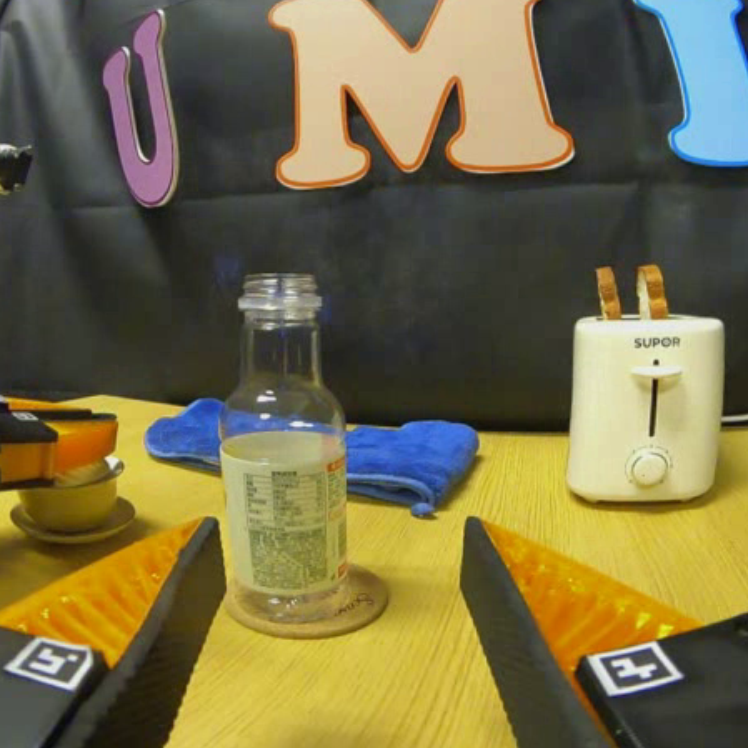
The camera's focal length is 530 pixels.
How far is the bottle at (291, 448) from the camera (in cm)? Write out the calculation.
True span ≈ 6.6 cm
Opposite edges: (220, 450), (343, 447)
Span in pixels = √((343 − 220)² + (450 − 447)²) = 123 px
Depth = focal length × true span ÷ span in pixels = 530 × 6.6 ÷ 123 = 28.4 cm
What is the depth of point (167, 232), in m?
0.811
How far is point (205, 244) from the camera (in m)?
0.800
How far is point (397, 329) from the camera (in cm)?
72.1
